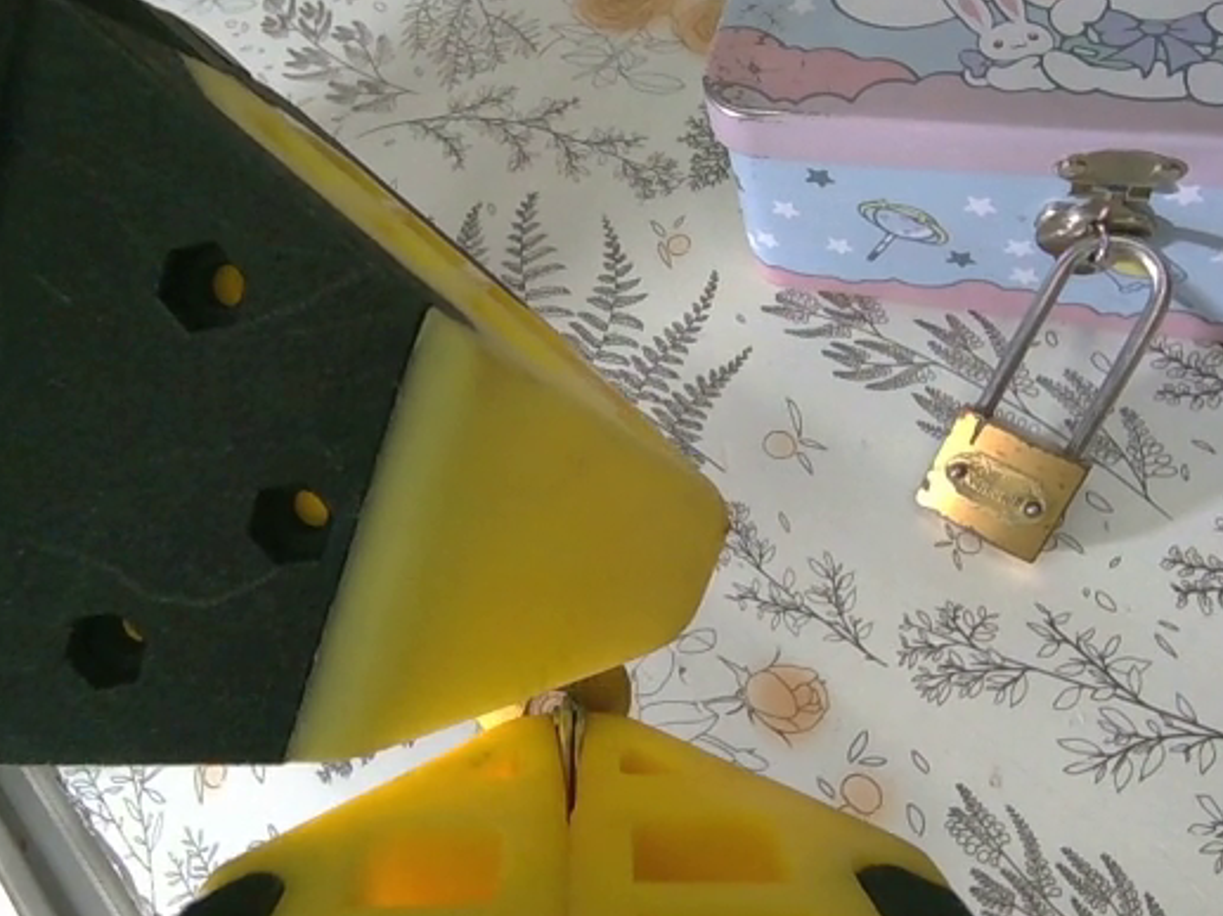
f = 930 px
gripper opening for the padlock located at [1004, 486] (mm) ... 24
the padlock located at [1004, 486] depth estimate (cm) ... 20.8
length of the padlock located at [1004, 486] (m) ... 0.072
